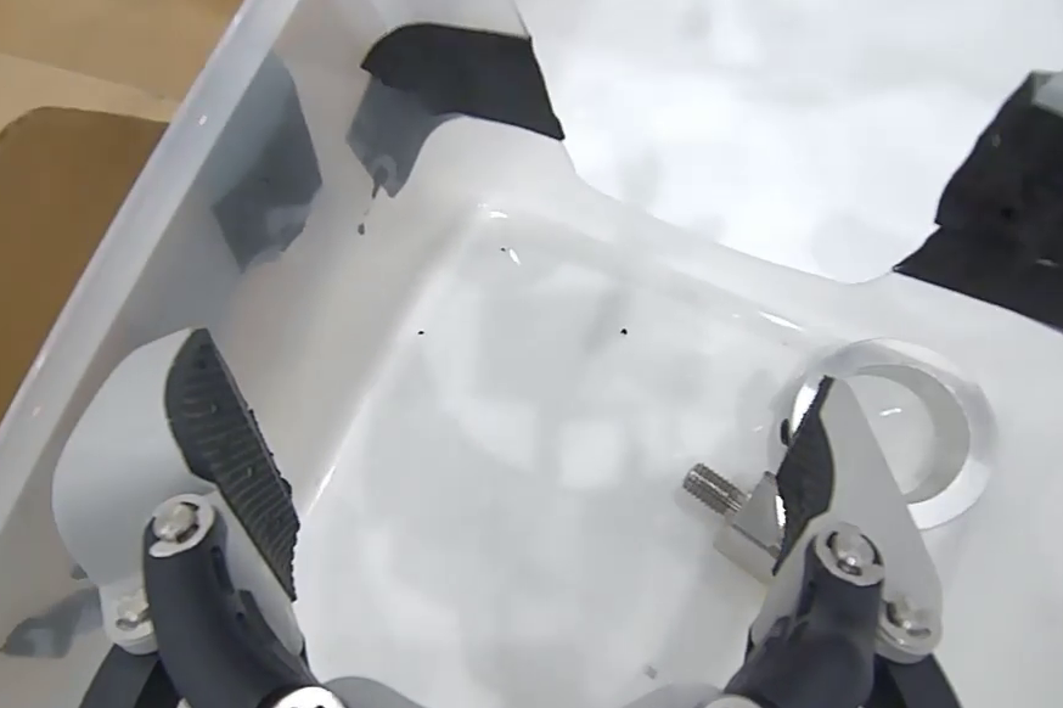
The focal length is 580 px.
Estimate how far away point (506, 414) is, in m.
0.181
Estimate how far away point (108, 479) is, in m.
0.084
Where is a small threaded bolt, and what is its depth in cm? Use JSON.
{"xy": [701, 481], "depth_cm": 15.9}
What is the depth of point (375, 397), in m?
0.189
